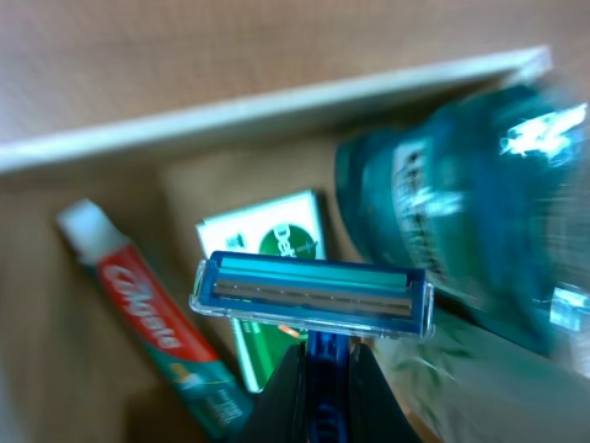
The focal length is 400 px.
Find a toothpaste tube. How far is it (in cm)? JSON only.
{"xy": [181, 352], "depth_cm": 19.4}
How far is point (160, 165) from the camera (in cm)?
20.2
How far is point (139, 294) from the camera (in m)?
0.189
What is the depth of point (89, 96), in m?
0.192
